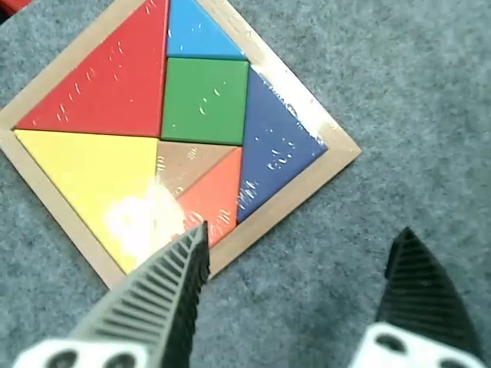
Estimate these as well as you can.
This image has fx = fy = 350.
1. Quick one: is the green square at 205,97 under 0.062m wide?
Yes.
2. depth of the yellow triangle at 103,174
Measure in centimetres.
The estimated depth of the yellow triangle at 103,174 from the camera is 19.7cm.
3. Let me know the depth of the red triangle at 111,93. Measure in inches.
The red triangle at 111,93 sits 7.8in from the camera.
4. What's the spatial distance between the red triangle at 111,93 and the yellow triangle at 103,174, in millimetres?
The straight-line distance between the red triangle at 111,93 and the yellow triangle at 103,174 is 46mm.
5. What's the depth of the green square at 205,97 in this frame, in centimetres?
Measured from the camera, the green square at 205,97 is 19.2cm away.
